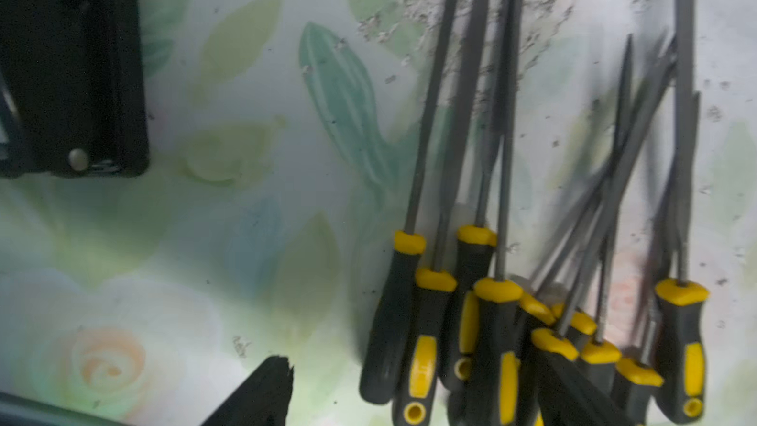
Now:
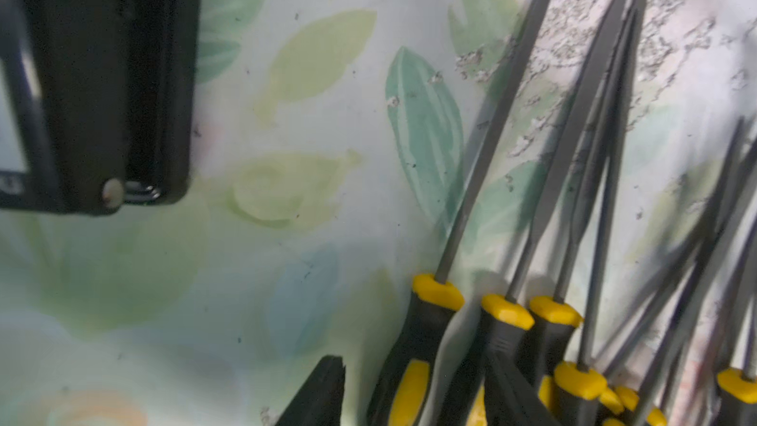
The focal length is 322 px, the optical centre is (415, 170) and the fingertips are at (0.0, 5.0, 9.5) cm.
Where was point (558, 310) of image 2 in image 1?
[475, 233]
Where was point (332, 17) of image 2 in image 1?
[245, 7]
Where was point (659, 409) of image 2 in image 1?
[590, 317]
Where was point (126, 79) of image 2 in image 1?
[86, 78]
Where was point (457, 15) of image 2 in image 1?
out of view
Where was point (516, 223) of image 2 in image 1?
[434, 162]
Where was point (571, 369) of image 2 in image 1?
[488, 281]
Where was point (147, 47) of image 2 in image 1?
[97, 51]
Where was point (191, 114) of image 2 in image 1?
[144, 102]
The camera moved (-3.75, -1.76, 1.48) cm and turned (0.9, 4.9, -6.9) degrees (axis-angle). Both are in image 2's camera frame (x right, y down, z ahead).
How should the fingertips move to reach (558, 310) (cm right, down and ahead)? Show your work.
Same point in image 1: (475, 233)
Lens distortion: small
Corrected for the turn = (475, 233) rotated by (-0.9, -4.9, 6.9) degrees = (439, 243)
Disparity in x = 439 - 558 = -119 px
Pixels from centre = 439 - 415 = 24 px
Depth = (focal length * move right - pixels from centre * move ahead) / disparity = (322 * (-3.75) - 24 * 1.48) / (-119) = (-1207.5 - 35.52) / (-119) = -1243.02 / (-119) = 10.4 cm
Right of the camera: about 4.7 cm
Down from the camera: about 4.3 cm
From the fingertips = (right, down, depth) - fingertips = (4.7, 4.3, 10.4) - (0.0, 5.0, 9.5) = (4.7, -0.7, 0.9) cm
Between the fingers? maybe
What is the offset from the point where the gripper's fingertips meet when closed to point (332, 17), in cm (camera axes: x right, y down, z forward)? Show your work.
Same point in image 1: (245, 7)
Lens distortion: small
Corrected for the turn = (245, 7) rotated by (-0.9, -4.9, 6.9) degrees = (232, -16)
Disparity in x = 232 - 332 = -100 px
Pixels from centre = 232 - 415 = -183 px
Depth = (focal length * move right - pixels from centre * move ahead) / disparity = (322 * (-3.75) - (-183) * 1.48) / (-100) = (-1207.5 - (-270.84)) / (-100) = -936.66 / (-100) = 9.4 cm
Right of the camera: about -2.4 cm
Down from the camera: about -4.2 cm
From the fingertips = (right, down, depth) - fingertips = (-2.4, -4.2, 9.4) - (0.0, 5.0, 9.5) = (-2.4, -9.2, -0.1) cm
Between the fingers? no
